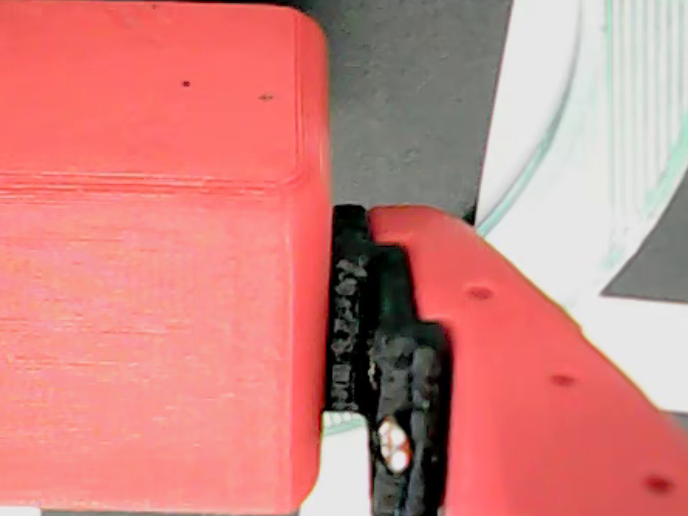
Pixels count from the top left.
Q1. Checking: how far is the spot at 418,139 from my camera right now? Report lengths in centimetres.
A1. 7.2 centimeters

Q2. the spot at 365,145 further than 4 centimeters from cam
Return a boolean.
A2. True

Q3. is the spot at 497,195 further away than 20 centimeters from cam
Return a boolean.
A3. False

